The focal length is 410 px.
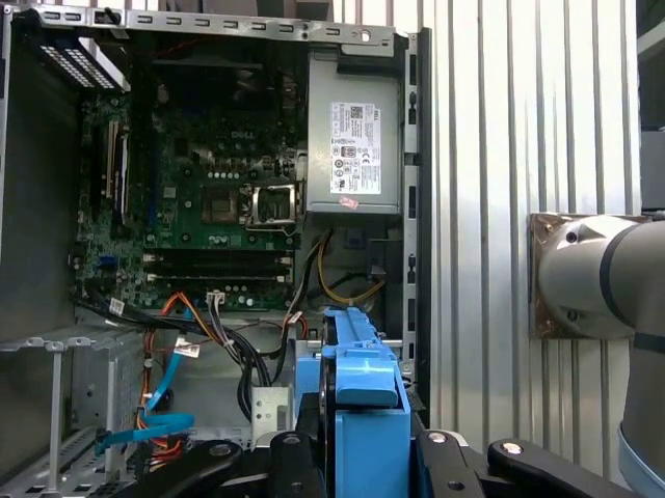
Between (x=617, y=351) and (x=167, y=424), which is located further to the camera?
(x=617, y=351)

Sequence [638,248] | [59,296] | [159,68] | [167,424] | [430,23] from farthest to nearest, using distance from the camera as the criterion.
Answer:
[430,23] > [59,296] > [638,248] > [159,68] > [167,424]

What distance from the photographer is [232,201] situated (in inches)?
18.57

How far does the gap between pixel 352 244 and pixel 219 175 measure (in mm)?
173

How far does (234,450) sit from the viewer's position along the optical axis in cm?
10.5

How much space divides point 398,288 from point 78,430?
0.39 metres

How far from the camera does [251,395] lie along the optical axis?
1.079ft

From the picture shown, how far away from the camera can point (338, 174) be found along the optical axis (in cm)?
34.3

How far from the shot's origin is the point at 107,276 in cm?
45.3

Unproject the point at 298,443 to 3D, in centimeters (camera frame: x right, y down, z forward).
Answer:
(-0.8, 5.1, 10.9)

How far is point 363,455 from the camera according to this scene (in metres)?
0.12

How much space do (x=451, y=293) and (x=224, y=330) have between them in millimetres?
276

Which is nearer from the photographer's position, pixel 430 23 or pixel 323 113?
pixel 323 113

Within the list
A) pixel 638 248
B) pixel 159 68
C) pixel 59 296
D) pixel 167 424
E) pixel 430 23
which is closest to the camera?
pixel 167 424

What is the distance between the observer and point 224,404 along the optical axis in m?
0.47

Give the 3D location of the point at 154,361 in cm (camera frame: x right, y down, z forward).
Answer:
(-17.5, 10.7, 40.8)

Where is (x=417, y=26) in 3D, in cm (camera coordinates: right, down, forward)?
(11.2, -29.2, 52.4)

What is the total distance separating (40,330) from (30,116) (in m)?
0.20

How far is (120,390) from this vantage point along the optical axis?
346 mm

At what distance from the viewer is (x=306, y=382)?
320mm

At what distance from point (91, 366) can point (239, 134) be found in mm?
314

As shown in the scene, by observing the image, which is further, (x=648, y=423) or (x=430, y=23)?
(x=430, y=23)
